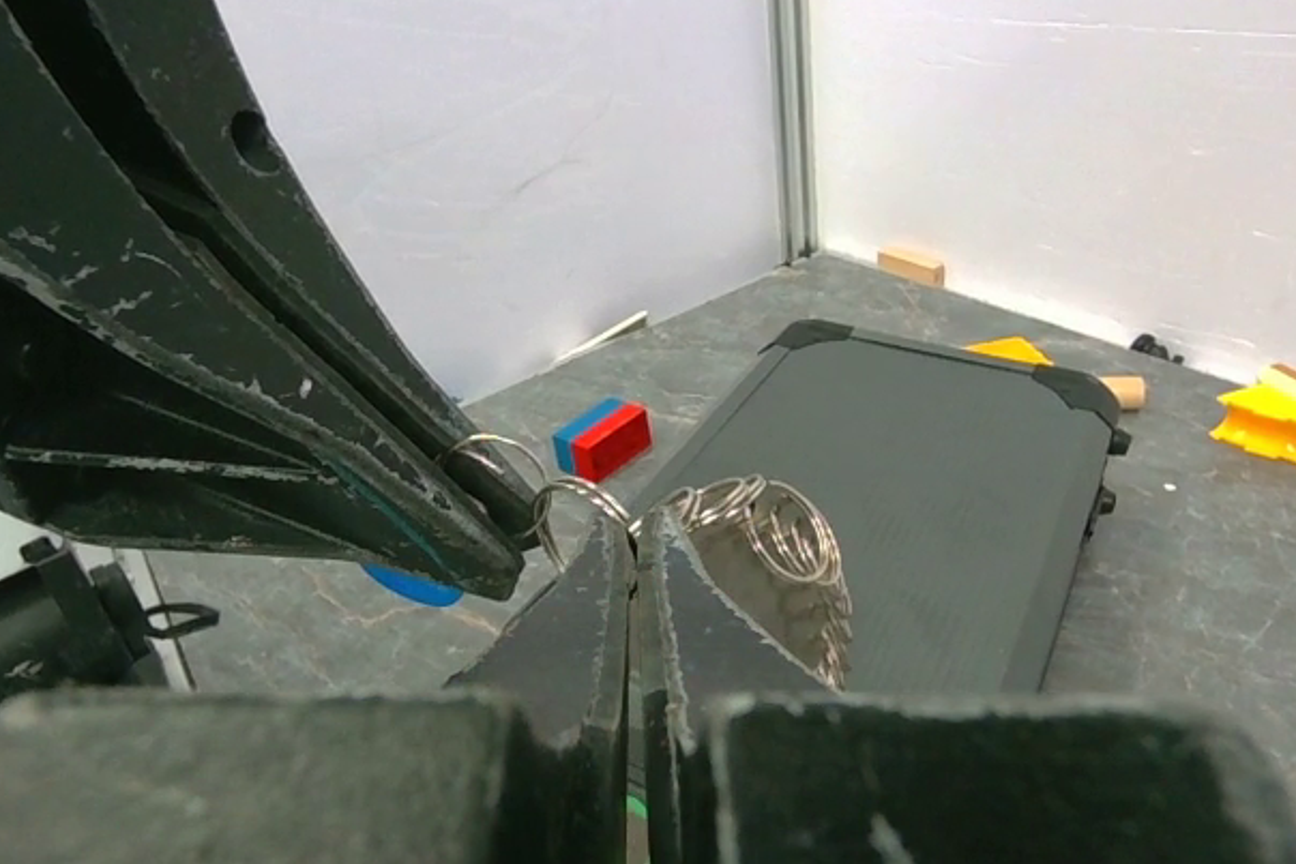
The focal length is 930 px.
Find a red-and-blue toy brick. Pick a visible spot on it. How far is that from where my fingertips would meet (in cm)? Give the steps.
Where the fingertips would meet: pixel (637, 525), depth ≈ 15.0 cm
Red-and-blue toy brick: pixel (604, 438), depth ≈ 67.3 cm
Ahead = object depth - fingertip depth = 67.3 - 15.0 = 52.3 cm
Right of the fingertips ≈ -3.0 cm
Down from the fingertips ≈ -0.4 cm
Distance = sqrt(ahead^2 + right^2 + down^2) = sqrt(52.3^2 + (-3.0)^2 + (-0.4)^2) = 52.4 cm
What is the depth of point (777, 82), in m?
0.964
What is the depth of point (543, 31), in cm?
80.5
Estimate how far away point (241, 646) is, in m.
0.575
